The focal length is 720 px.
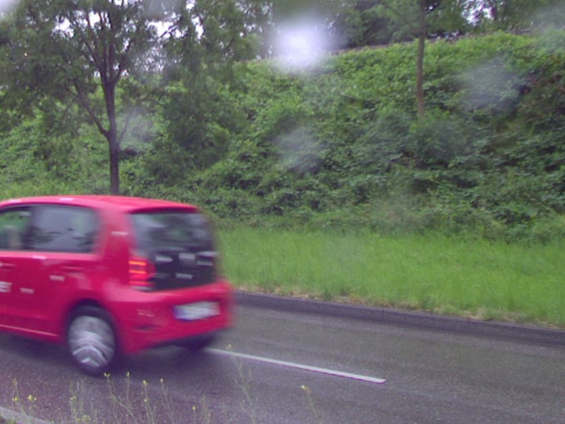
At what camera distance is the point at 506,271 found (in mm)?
12058

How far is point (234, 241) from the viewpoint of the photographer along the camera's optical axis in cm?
525

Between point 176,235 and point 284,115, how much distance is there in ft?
57.8

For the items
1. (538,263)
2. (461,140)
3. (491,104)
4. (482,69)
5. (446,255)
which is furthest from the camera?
(482,69)

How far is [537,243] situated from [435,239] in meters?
1.77

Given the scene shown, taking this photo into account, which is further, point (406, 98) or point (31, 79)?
point (406, 98)

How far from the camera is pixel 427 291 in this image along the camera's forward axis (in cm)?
1012

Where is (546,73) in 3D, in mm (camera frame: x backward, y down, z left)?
(-21808, -3735, -6980)

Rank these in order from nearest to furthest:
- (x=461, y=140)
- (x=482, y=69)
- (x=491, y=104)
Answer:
1. (x=461, y=140)
2. (x=491, y=104)
3. (x=482, y=69)

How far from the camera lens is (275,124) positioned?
22661mm

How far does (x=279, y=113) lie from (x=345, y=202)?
4.90 meters

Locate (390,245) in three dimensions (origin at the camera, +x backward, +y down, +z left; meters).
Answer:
(-14.67, 0.60, -1.95)

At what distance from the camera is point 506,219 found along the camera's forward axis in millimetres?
16599

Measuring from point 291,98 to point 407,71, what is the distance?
12.7 ft

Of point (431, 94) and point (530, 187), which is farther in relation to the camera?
point (431, 94)

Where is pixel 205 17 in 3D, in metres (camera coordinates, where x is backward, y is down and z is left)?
(-16.11, -4.27, 1.72)

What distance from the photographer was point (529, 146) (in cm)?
1888

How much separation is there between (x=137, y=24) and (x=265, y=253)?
432 inches

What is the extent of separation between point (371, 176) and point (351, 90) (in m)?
5.00

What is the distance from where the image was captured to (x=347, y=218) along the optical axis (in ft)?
58.2

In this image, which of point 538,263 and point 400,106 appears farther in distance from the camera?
point 400,106

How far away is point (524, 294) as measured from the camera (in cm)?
979

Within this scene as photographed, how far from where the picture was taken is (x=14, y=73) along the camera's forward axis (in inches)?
547
